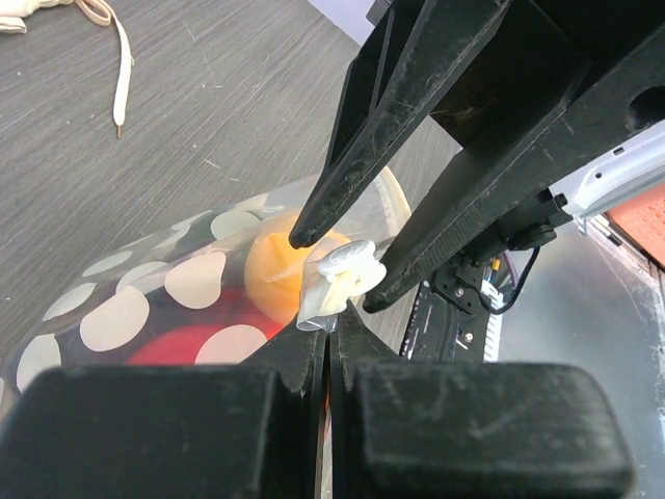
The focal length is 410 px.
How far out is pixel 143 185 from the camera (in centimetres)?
36.3

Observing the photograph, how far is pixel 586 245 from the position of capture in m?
0.745

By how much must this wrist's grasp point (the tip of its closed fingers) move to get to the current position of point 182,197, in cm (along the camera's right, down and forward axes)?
(-13.7, -6.7, 22.8)

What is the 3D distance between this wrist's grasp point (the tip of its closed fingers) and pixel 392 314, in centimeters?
30.6

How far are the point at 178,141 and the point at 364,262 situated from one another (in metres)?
0.351

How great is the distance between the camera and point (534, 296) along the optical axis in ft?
1.936

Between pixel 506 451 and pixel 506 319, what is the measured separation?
1.819ft

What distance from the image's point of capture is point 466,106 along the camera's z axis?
13.8 centimetres

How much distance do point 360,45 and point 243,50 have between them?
0.778 ft

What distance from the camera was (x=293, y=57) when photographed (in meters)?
0.552

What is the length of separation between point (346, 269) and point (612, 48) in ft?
0.263

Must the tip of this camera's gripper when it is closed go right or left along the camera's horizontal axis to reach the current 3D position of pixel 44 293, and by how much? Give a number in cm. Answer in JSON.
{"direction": "left", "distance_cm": 20.4}

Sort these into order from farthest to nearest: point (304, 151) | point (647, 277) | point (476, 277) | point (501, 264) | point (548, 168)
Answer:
point (647, 277)
point (501, 264)
point (476, 277)
point (304, 151)
point (548, 168)

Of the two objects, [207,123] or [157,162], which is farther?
[207,123]

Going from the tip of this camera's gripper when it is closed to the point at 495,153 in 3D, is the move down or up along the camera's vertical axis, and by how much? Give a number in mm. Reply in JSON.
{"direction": "up", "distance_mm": 42}

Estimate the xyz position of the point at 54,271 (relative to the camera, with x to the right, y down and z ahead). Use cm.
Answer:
(-20.5, 1.5, 29.8)

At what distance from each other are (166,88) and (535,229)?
1.375 ft

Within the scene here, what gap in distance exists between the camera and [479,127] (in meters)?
0.141

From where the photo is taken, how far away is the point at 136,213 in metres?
0.348

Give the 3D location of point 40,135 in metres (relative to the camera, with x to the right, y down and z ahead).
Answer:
(-0.244, -0.096, 0.336)

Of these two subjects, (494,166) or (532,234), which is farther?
(532,234)

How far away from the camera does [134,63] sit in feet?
1.360

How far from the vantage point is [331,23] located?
0.640 metres

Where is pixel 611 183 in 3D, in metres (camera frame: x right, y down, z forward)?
(0.269, -0.065, 0.388)

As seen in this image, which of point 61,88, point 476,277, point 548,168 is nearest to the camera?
point 548,168

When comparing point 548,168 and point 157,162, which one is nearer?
point 548,168

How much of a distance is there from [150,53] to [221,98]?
85 mm
